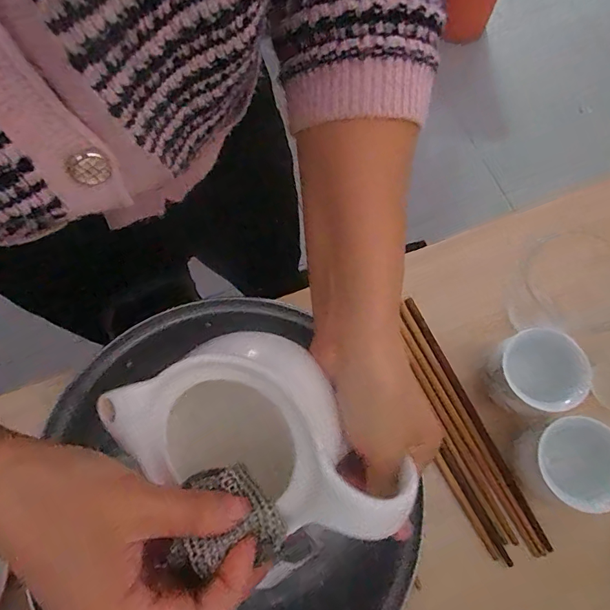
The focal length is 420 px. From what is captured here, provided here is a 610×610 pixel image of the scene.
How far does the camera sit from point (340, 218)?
216mm

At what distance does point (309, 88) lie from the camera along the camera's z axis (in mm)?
218

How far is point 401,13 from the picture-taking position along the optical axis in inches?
7.72

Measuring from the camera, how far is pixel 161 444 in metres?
0.22

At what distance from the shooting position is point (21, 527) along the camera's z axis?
0.541 feet

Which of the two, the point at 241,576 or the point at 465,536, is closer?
the point at 241,576

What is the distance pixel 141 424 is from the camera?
0.21 m

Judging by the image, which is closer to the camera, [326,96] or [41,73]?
[41,73]

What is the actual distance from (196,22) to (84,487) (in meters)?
0.19

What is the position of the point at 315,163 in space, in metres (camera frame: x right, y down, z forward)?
(0.005, -0.075, 0.225)

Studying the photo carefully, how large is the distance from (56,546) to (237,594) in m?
0.07

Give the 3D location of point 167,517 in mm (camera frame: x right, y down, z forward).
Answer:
(-60, 92, 183)

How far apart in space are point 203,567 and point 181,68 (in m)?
0.22

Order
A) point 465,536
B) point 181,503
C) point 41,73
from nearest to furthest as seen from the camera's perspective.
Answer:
1. point 41,73
2. point 181,503
3. point 465,536

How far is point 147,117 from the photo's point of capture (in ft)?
0.62

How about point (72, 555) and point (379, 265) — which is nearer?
point (72, 555)

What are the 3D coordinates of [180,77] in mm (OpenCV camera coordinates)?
(-55, -100, 187)

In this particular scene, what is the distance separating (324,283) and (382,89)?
98 mm

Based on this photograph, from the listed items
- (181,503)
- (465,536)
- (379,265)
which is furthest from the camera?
(465,536)

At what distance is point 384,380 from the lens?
0.21 meters

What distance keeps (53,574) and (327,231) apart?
186mm

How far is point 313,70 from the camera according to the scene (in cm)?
21.4

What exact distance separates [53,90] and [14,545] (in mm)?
179
